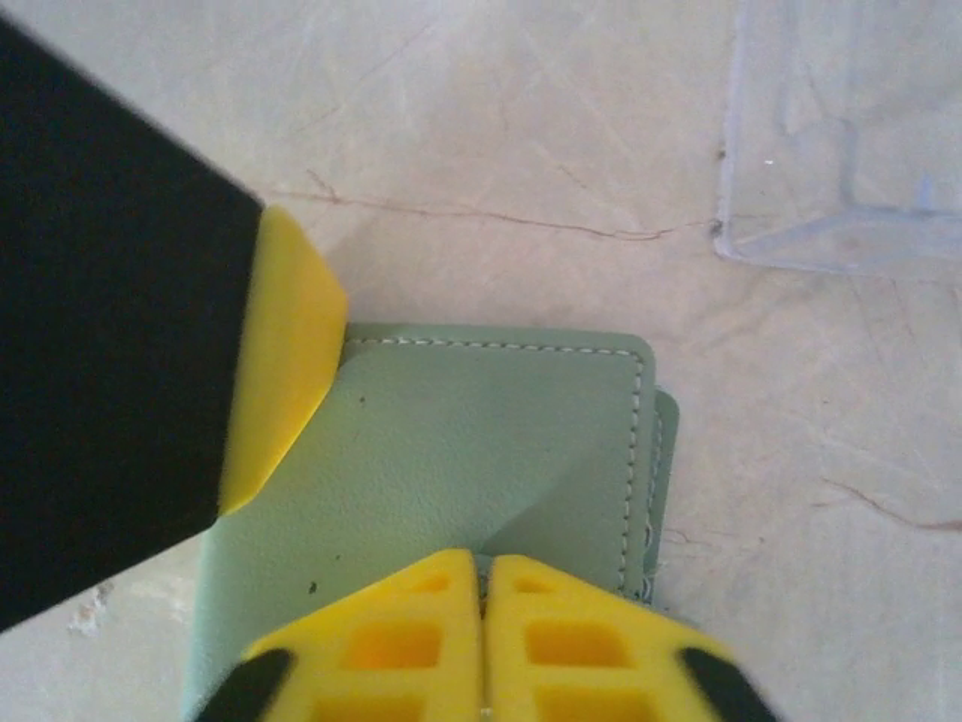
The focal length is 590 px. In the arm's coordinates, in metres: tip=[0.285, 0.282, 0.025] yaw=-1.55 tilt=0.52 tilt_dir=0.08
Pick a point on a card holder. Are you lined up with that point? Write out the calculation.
Card holder: at (451, 452)
Going straight down, the gripper lands at: (485, 558)
Offset right in the picture ≈ -0.005 m
Offset up in the picture ≈ 0.021 m
Picture right, in the arm's axes = (cos(yaw), sin(yaw)) = (cos(-1.55), sin(-1.55)) = (0.021, -1.000)
Picture up, in the arm's axes = (-sin(yaw), cos(yaw)) = (1.000, 0.021)
Move = offset right × picture right + offset up × picture up = -0.005 × (0.021, -1.000) + 0.021 × (1.000, 0.021) = (0.021, 0.005) m
New position = tip + move = (0.285, 0.282) + (0.021, 0.005) = (0.306, 0.287) m
Distance to move = √(0.021² + 0.005²) = 0.022 m
Lined up (within 0.02 m)? 0.022 ≥ 0.02, so no
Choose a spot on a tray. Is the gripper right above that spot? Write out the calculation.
Tray: at (842, 241)
Going straight down, the gripper lands at: (485, 558)
Offset right in the picture ≈ 0.065 m
Offset up in the picture ≈ 0.057 m
Picture right, in the arm's axes = (cos(yaw), sin(yaw)) = (cos(-1.55), sin(-1.55)) = (0.021, -1.000)
Picture up, in the arm's axes = (-sin(yaw), cos(yaw)) = (1.000, 0.021)
Move = offset right × picture right + offset up × picture up = 0.065 × (0.021, -1.000) + 0.057 × (1.000, 0.021) = (0.058, -0.064) m
New position = tip + move = (0.285, 0.282) + (0.058, -0.064) = (0.343, 0.218) m
Distance to move = √(0.058² + (-0.064)²) = 0.086 m
Lined up (within 0.02 m)? 0.086 ≥ 0.02, so no
